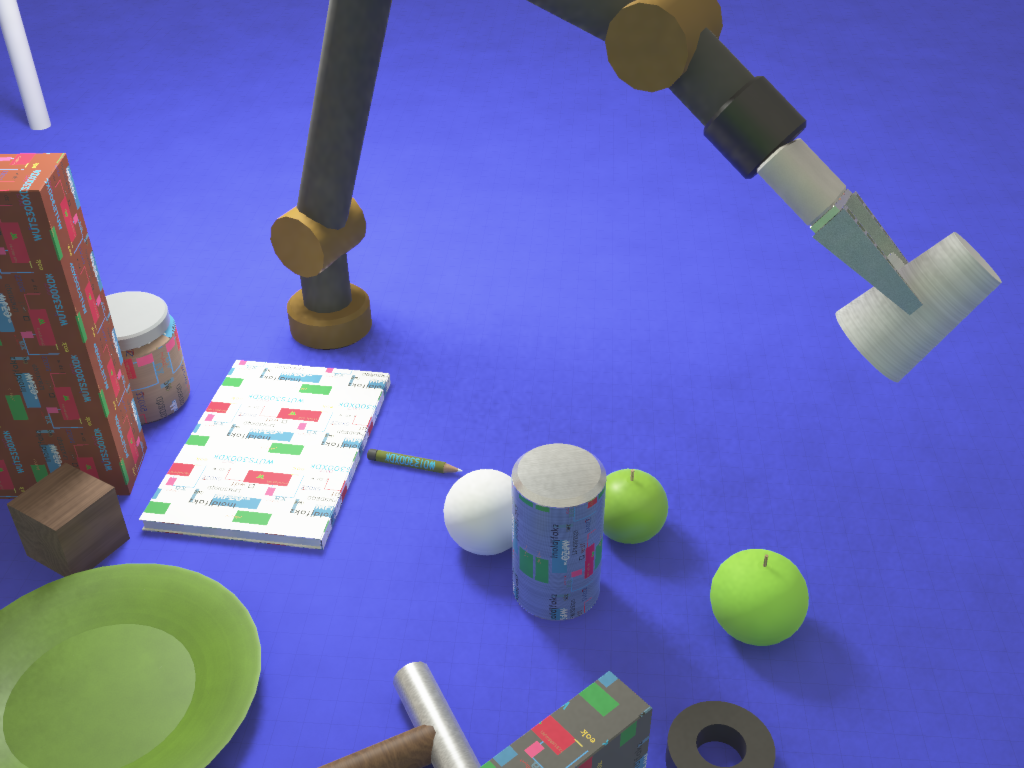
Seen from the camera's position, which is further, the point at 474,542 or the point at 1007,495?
the point at 1007,495

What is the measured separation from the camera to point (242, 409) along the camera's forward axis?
0.987 meters

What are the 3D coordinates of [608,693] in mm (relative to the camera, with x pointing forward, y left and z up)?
(638, -57, -183)

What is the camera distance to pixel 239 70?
1693mm

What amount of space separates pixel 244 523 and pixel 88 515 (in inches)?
4.61

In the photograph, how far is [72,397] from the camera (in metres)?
0.849

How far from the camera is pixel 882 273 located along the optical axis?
736 millimetres

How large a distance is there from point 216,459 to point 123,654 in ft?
0.671

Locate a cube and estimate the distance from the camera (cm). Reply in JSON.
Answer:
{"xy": [69, 521], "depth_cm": 81.0}

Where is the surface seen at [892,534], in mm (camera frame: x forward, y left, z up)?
(870, -306, -121)

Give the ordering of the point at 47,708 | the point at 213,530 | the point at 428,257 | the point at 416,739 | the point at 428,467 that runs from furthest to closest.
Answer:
the point at 428,257 → the point at 428,467 → the point at 213,530 → the point at 47,708 → the point at 416,739

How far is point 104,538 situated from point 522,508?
1.129ft

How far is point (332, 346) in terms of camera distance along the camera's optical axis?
1.076 meters

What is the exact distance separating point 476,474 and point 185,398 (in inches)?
13.00

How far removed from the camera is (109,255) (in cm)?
123.6

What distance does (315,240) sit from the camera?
1.003 m

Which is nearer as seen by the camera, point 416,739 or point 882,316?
point 416,739

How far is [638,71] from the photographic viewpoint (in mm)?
778

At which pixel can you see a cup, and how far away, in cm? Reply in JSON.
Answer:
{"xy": [941, 295], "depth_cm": 74.4}
